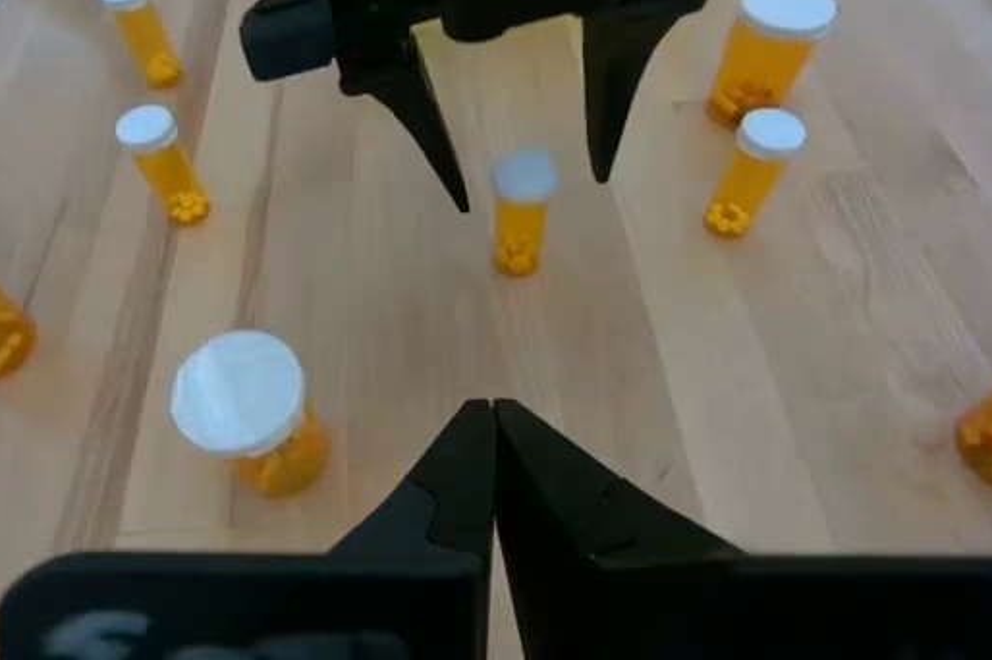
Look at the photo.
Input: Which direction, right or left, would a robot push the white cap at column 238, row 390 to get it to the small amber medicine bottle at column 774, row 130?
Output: right
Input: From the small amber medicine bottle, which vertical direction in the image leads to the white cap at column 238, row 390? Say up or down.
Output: down
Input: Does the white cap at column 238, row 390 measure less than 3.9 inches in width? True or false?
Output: true
